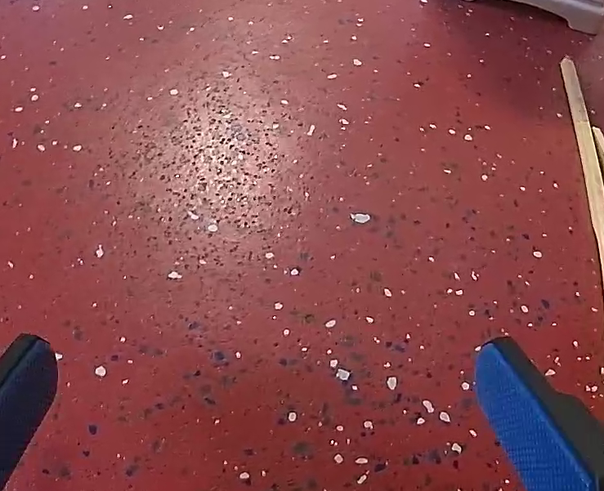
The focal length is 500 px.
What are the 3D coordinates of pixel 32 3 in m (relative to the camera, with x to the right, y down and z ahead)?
(-0.135, -0.120, 0.206)

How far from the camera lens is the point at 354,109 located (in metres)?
0.201

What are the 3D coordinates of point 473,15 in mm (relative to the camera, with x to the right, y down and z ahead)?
(104, -133, 263)

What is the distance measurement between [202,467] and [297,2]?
217 millimetres

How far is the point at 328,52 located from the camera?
0.218 meters

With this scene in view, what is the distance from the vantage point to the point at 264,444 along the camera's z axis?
0.430 ft

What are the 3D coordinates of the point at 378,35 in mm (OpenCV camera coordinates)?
(39, -103, 232)

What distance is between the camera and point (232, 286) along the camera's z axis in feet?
0.503

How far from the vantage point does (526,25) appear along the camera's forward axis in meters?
0.272

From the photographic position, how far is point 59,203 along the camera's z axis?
6.13 inches

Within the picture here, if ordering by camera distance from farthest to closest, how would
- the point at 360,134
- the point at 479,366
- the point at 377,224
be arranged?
the point at 360,134
the point at 377,224
the point at 479,366

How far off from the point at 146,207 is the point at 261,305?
0.050 metres

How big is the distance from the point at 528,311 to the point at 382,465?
7.7 cm

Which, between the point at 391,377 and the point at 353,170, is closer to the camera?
the point at 391,377

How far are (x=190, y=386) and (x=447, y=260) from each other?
96mm

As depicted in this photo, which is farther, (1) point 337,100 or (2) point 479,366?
(1) point 337,100

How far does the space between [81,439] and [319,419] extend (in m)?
0.066

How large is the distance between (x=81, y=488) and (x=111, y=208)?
3.54 inches

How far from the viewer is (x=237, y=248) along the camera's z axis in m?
0.160

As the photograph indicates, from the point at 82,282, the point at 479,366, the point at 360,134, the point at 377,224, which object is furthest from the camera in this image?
the point at 360,134

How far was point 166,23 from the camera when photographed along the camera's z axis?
0.691 feet

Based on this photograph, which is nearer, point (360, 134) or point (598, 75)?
point (360, 134)

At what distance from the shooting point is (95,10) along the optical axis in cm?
20.9
